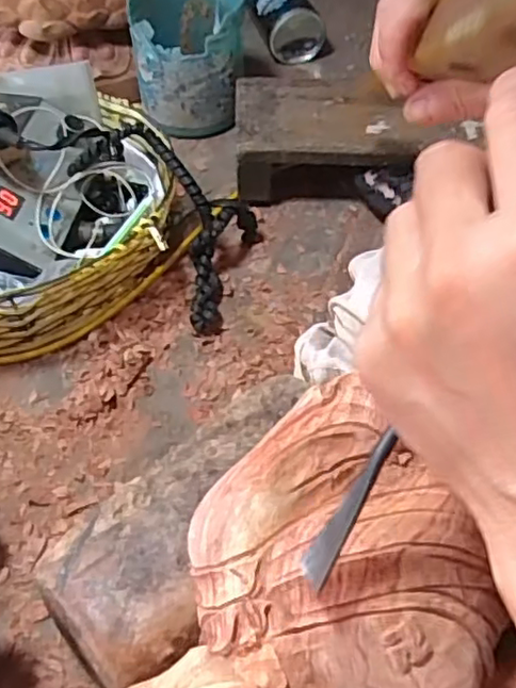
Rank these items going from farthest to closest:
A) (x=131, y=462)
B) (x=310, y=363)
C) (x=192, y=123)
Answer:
1. (x=192, y=123)
2. (x=131, y=462)
3. (x=310, y=363)

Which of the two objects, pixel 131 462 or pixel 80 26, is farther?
pixel 80 26

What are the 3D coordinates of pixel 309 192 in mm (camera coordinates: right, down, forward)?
(46, -137, 604)

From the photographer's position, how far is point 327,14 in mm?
832

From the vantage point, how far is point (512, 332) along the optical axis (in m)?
0.168

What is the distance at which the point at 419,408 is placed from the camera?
0.625 ft

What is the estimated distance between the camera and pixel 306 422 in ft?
0.957

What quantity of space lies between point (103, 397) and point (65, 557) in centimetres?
16.0

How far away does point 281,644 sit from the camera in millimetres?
253

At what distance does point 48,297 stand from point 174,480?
0.182 meters

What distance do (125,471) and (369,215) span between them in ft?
1.024

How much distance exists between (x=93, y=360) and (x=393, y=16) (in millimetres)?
304

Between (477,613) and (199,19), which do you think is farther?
(199,19)

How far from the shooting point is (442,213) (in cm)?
18.2

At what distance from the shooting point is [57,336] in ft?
1.596

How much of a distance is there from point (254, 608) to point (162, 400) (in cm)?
23.1

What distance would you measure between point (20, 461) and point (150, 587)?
0.175m

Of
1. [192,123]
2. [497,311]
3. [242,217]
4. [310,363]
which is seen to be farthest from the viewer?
[192,123]

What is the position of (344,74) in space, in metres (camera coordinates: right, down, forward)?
(0.098, -0.307, 0.753)

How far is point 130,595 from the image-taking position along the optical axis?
0.298 metres

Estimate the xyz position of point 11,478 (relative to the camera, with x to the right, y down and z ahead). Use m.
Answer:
(-0.156, 0.083, 0.432)

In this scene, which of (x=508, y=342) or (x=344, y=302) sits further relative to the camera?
(x=344, y=302)

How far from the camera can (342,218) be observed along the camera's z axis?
599 millimetres
